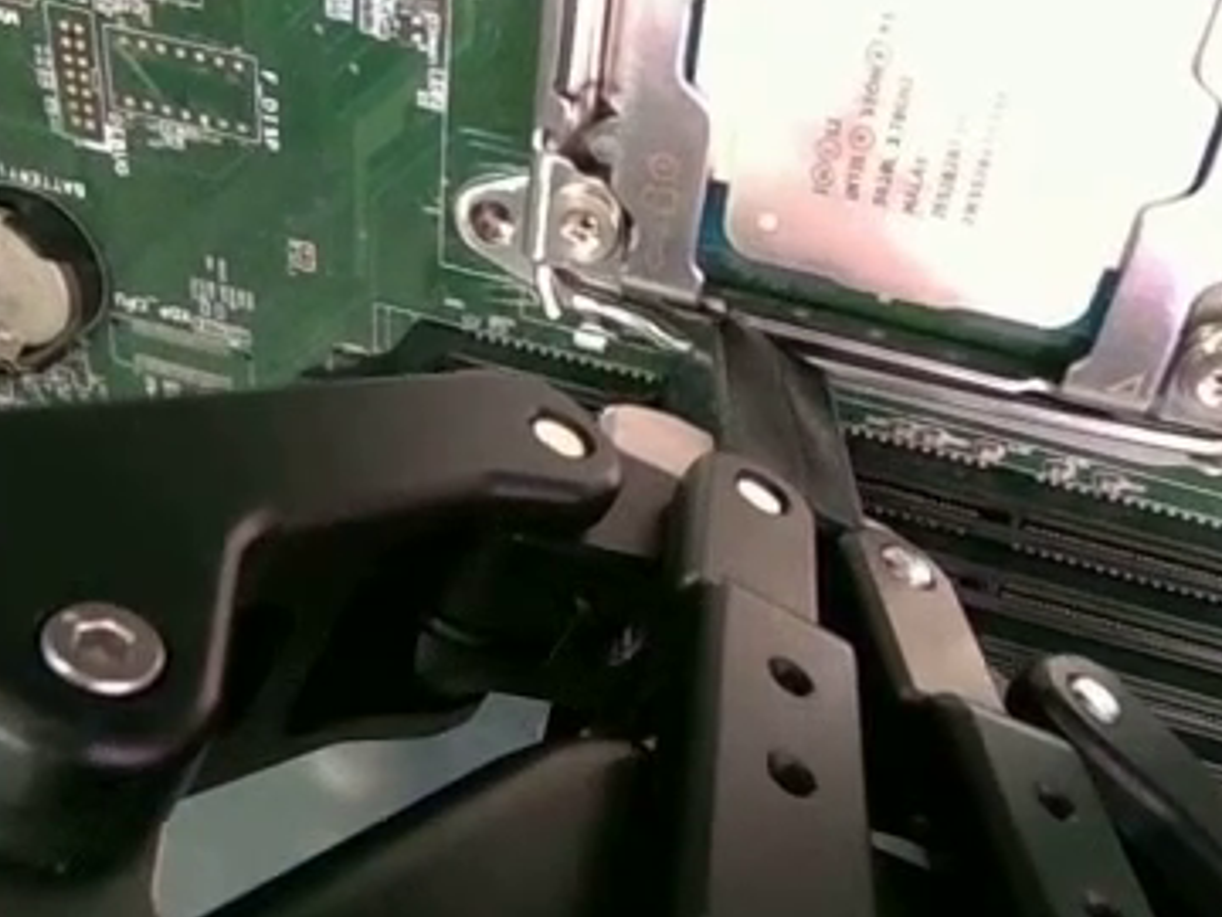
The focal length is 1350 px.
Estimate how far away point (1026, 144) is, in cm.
13.0
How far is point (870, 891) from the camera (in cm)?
7.9
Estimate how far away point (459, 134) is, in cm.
15.4
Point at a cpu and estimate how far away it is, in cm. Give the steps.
Location: (986, 69)
Edge pixels: (733, 36), (1216, 128)
Apparent size = √((1216 − 733)² + (128 − 36)²) = 492 px
Actual size ≈ 4.7 cm
Distance from the camera = focal length × actual size ÷ apparent size = 1350 × 4.7 ÷ 492 = 12.9 cm
